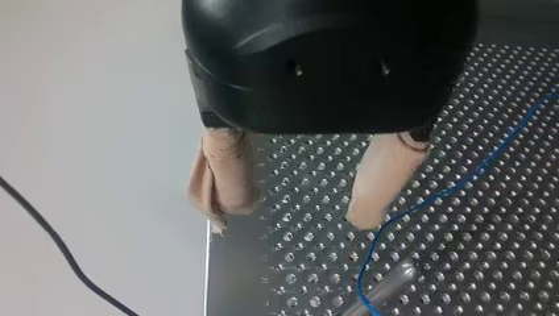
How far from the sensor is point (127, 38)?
497 mm

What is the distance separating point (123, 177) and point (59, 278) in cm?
10.7

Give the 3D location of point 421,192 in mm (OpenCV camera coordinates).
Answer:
(146, 24, 426)

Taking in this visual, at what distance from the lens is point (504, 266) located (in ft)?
1.300

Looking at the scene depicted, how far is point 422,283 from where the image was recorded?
0.371 m

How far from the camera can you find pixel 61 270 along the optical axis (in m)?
0.343

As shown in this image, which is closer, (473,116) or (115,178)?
(115,178)

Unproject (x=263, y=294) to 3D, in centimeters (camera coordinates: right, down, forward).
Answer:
(-1.8, 10.8, 34.8)

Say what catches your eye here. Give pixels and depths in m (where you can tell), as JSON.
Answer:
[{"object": "metal post", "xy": [389, 290], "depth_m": 0.230}, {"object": "thin blue cable", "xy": [463, 183]}]

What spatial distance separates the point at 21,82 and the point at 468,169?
1.655 feet

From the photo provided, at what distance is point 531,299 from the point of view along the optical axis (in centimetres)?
37.8

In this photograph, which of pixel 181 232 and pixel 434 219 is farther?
pixel 434 219

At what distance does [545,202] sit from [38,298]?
1.652 feet

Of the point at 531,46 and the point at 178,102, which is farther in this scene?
the point at 531,46

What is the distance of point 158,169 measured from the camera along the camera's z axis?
0.406 m

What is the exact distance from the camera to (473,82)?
1.737 ft

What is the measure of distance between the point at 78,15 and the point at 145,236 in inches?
12.67

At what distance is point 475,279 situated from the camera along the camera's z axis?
1.248ft
